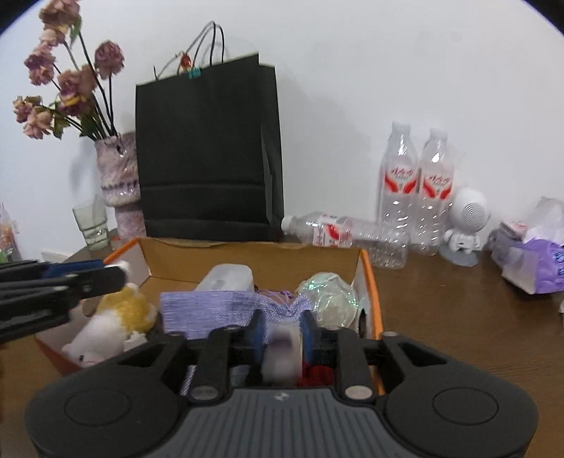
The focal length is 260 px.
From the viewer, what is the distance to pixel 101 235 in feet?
1.661

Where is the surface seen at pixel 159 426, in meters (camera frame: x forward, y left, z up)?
(0.041, 0.025, -0.035)

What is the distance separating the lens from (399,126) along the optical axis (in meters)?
0.361

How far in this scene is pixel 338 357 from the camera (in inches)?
2.99

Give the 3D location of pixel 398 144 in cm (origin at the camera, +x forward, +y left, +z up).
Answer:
(37.7, -19.3, 18.1)

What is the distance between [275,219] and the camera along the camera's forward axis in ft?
1.439

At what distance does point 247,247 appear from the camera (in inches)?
13.00

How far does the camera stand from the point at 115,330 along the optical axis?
20.6cm

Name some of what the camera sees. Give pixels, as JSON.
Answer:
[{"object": "clear packet", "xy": [282, 349]}]

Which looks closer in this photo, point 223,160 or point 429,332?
point 429,332

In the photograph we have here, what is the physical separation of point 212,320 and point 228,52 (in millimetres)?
483

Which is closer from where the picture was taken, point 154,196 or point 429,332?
point 429,332

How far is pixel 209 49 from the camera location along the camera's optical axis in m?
0.390

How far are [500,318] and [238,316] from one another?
0.347 meters

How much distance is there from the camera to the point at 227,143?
36.6 cm

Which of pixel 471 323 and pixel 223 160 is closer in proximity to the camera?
pixel 471 323

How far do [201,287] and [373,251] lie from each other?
10.91 inches
